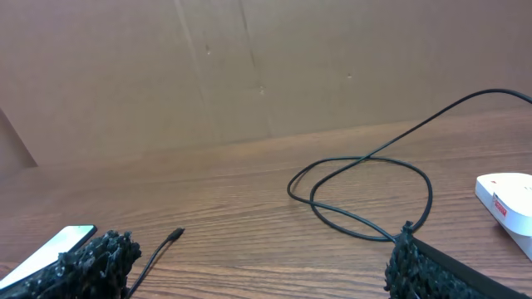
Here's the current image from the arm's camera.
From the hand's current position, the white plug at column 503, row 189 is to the right.
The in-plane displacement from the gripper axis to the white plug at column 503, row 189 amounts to 10 inches right and 3 inches down.
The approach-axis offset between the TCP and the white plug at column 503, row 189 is 7 inches.
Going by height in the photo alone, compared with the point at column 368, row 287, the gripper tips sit higher.
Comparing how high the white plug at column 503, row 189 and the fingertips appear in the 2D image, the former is higher.
